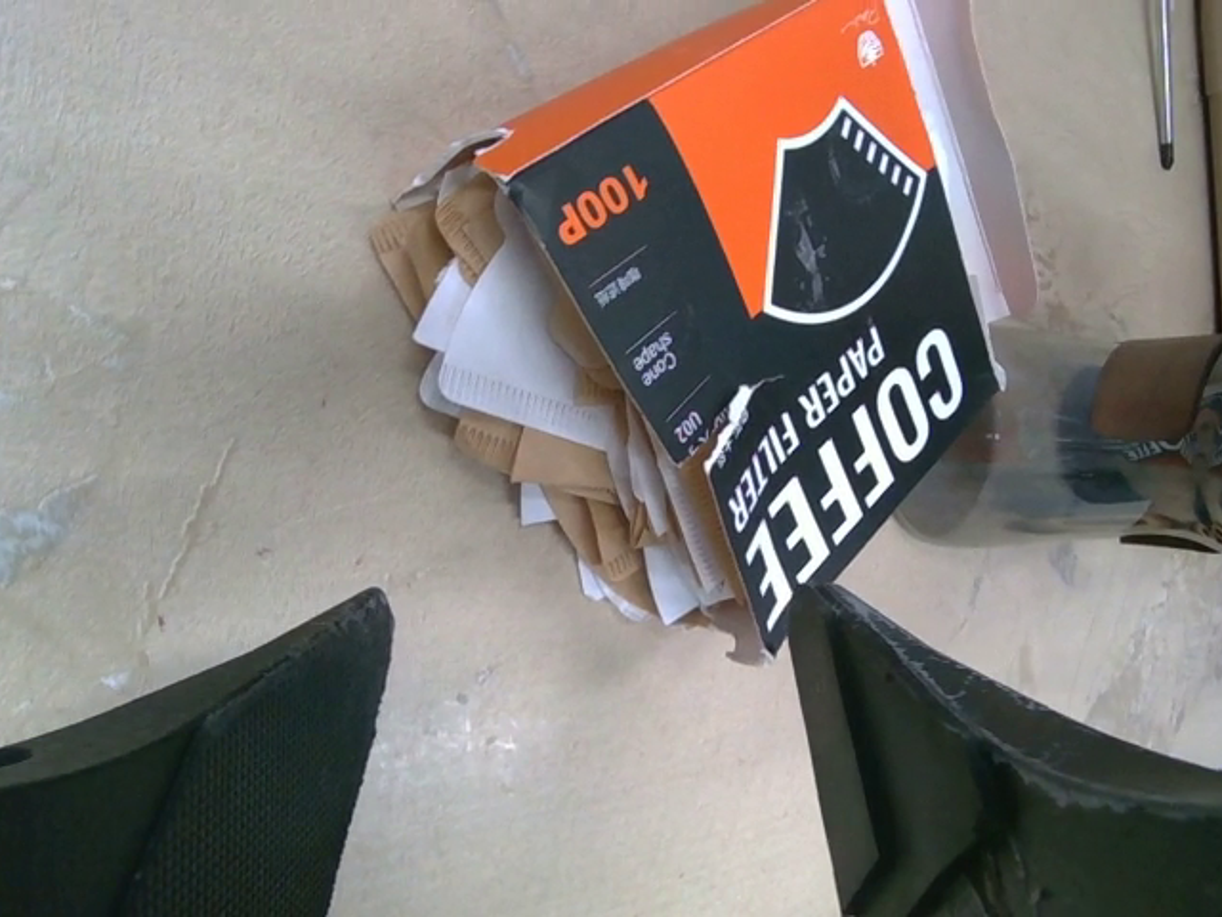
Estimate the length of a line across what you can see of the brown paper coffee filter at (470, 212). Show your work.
Physical span ≈ 1.6 cm
Edge pixels: (458, 190), (492, 254)
Span in pixels = √((492 − 458)² + (254 − 190)²) = 72 px
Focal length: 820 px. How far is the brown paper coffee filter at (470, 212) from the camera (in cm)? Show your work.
Distance from the camera = focal length × physical span ÷ span in pixels = 820 × 1.6 ÷ 72 = 18.2 cm
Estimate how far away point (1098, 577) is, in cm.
44.2
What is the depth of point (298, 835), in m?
0.103
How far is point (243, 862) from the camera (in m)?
0.088
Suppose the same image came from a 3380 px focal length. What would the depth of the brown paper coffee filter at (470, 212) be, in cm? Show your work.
Distance from the camera = focal length × physical span ÷ span in pixels = 3380 × 1.6 ÷ 72 = 75.1 cm
